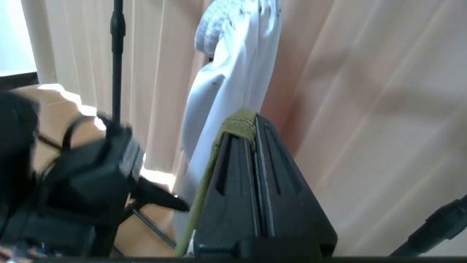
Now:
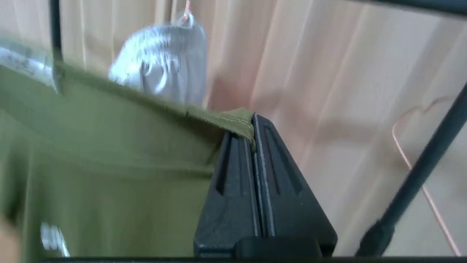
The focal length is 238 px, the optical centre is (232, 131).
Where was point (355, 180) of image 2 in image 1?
[413, 159]
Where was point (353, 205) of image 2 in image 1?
[404, 185]
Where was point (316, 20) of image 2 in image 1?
out of view
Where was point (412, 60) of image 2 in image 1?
out of view
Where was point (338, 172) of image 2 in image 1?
[395, 148]
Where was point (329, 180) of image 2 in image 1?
[382, 156]
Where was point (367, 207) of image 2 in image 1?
[419, 190]
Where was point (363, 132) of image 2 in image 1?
[438, 107]
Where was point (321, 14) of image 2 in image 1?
out of view
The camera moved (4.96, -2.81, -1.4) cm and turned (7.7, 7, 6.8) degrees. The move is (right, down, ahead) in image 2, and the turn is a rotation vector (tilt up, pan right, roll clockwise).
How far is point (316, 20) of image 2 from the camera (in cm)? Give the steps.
In image 1: out of view, so can't triangulate
Estimated depth: about 48.2 cm
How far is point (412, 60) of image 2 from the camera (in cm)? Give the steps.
In image 1: out of view, so can't triangulate
Estimated depth: about 44.5 cm
